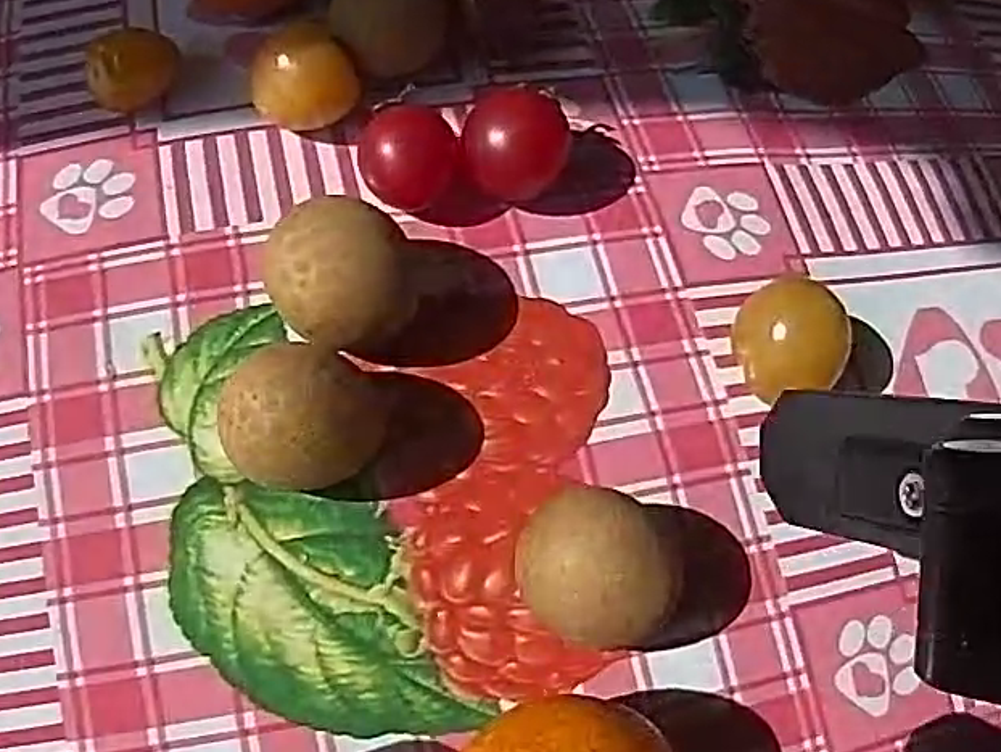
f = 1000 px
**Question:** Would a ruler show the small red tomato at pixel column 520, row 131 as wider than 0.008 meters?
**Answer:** Yes

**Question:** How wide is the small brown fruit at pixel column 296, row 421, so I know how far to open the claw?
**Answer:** 0.026 meters

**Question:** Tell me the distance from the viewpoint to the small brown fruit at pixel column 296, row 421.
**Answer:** 0.151 meters

